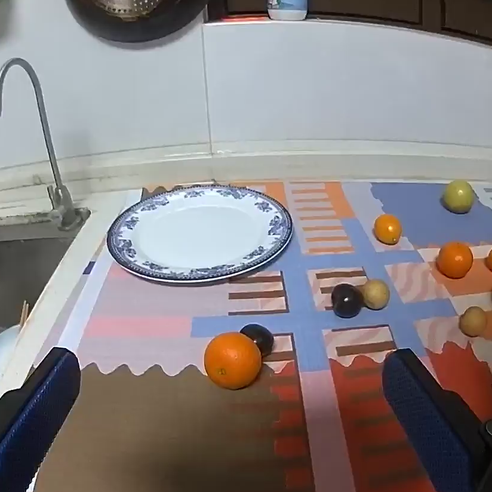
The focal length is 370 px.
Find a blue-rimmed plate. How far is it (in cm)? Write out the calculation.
Location: (190, 233)
Endpoints: (107, 237), (292, 230)
Apparent span = √((292 - 107)² + (237 - 230)²) = 185 px
True span ≈ 21.6 cm
Distance = focal length · true span / apparent span = 370 · 21.6 / 185 = 43.2 cm
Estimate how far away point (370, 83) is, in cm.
49.0
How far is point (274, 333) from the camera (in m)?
0.300
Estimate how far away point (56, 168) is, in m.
0.469
